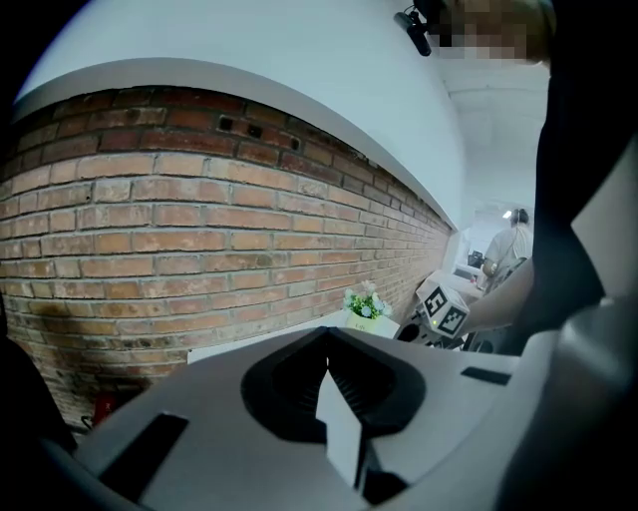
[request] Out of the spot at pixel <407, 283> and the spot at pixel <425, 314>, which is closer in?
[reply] the spot at pixel <425, 314>
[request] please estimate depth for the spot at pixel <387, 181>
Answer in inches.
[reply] 27.0 inches
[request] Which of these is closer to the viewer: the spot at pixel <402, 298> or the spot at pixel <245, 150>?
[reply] the spot at pixel <245, 150>
